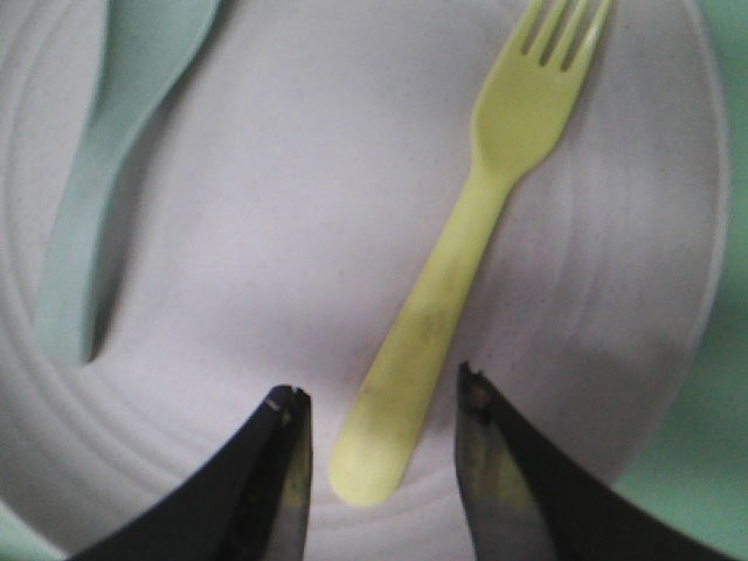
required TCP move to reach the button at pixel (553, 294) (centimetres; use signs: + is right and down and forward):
Can't see any button.
approach-axis distance from fingertips to the plate at pixel (269, 234) (centimetres):
7.3
fork (x, y):
(468, 251)
